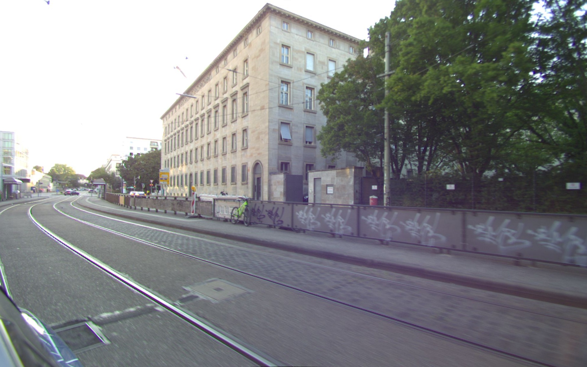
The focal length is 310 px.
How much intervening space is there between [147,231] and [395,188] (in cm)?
1530

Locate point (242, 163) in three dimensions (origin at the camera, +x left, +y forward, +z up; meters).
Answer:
(5.66, 37.04, 2.27)

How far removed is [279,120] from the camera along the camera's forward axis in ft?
106

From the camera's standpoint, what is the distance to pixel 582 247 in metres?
4.99

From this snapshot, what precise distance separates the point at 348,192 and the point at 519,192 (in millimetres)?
10277

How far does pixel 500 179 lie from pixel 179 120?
61.1 m

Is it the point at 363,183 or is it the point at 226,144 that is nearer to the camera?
the point at 363,183

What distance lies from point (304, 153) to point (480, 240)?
93.9ft

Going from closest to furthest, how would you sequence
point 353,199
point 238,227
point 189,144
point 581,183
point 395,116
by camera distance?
point 238,227, point 581,183, point 395,116, point 353,199, point 189,144

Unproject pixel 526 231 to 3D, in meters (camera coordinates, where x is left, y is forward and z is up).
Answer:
(-4.31, 5.52, -0.86)

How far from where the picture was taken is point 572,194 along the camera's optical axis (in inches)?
503

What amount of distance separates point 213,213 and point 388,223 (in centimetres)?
855

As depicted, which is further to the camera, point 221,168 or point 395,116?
point 221,168

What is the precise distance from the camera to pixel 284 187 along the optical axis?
29.6m

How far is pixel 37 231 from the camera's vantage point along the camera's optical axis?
35.5 feet

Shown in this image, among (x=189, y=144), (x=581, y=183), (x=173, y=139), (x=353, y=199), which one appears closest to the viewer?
(x=581, y=183)

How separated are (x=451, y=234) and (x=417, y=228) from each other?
70 centimetres

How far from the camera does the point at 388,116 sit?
1816 centimetres

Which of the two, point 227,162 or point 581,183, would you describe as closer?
point 581,183

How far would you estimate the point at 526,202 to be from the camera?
13.9m

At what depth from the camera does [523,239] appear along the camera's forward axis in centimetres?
554

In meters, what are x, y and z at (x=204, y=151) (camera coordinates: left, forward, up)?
(13.73, 49.56, 4.86)

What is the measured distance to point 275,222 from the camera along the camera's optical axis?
34.8 feet
